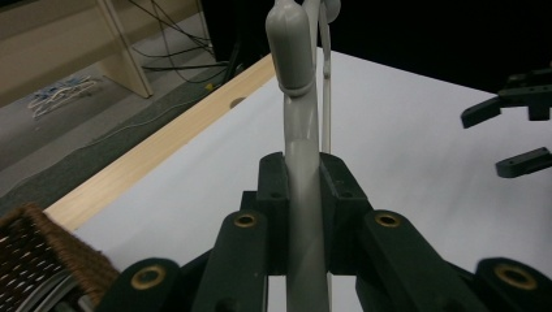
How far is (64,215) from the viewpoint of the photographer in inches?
16.23

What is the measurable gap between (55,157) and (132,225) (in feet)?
4.55

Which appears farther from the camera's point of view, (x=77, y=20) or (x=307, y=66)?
(x=77, y=20)

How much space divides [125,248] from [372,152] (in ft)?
1.21

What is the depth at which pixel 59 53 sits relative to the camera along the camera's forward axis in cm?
121.9

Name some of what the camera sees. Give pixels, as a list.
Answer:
- hanger [302, 161]

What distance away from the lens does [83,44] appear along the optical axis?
50.19 inches

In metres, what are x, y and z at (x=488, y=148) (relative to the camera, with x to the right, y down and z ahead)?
(0.321, -0.011, 0.423)

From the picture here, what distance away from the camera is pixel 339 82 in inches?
22.19

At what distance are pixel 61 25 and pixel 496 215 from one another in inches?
61.80

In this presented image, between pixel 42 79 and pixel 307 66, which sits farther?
pixel 42 79

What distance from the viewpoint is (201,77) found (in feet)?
5.81

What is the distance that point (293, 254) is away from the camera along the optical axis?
0.09 meters

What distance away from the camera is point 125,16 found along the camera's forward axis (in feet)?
4.40

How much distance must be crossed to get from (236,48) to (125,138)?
743 mm

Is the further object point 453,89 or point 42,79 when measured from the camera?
point 42,79

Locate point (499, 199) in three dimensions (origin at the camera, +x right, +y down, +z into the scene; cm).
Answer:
(29.0, 5.7, 36.5)

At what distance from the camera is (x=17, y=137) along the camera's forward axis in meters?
1.54
